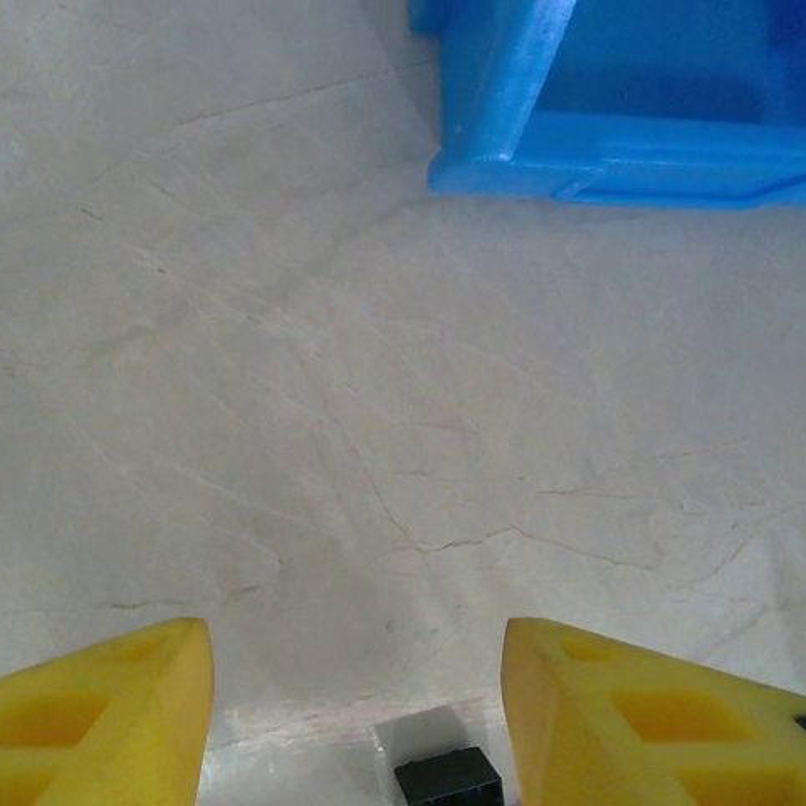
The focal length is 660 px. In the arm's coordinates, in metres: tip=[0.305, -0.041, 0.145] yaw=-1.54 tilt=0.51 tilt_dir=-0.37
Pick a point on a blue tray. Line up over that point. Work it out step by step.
Blue tray: at (593, 101)
Where the gripper would land: (271, 517)
Error right in the image ≈ 0.113 m
Error up in the image ≈ 0.144 m
Image right, in the arm's axes = (cos(yaw), sin(yaw)) = (cos(-1.54), sin(-1.54)) = (0.031, -1.000)
Image up, in the arm's axes = (-sin(yaw), cos(yaw)) = (1.000, 0.031)
Move = error right × image right + error up × image up = 0.113 × (0.031, -1.000) + 0.144 × (1.000, 0.031) = (0.148, -0.109) m
Goal = tip + move = (0.305, -0.041) + (0.148, -0.109) = (0.453, -0.150) m
Distance to move = √(0.148² + (-0.109)²) = 0.184 m
Lined up already (within 0.02 m)? 0.184 ≥ 0.02, so no
